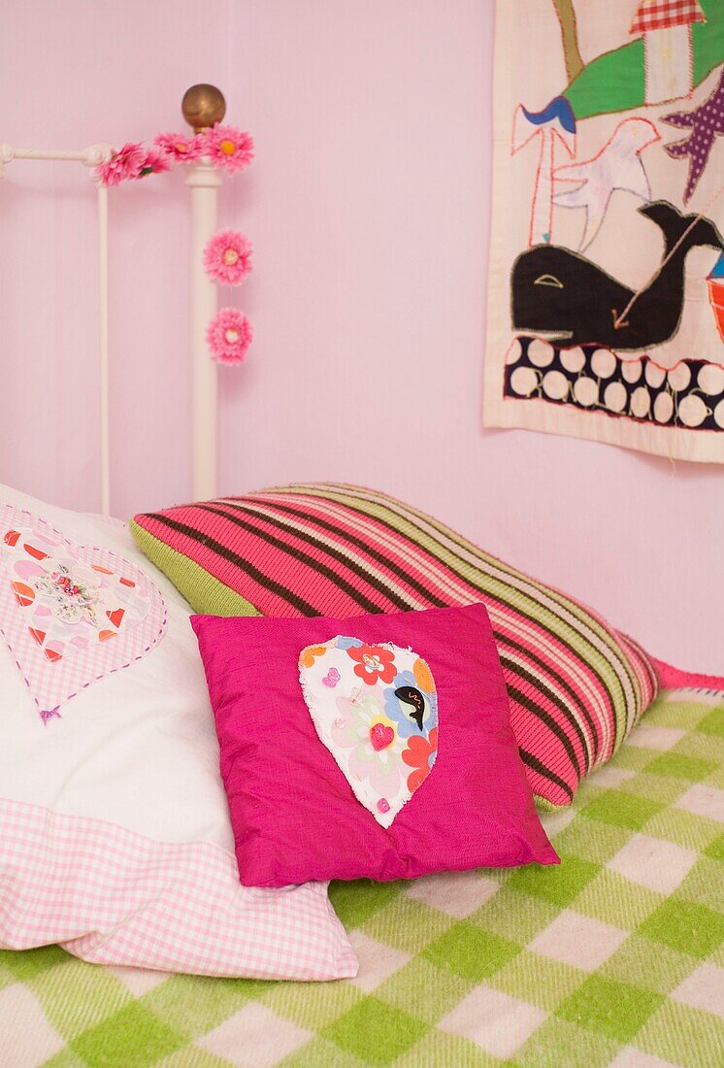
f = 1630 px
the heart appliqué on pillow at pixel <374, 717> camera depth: 4.2 feet.
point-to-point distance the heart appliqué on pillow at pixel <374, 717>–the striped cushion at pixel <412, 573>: 0.8 feet.
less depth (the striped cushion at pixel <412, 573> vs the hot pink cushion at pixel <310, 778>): The hot pink cushion.
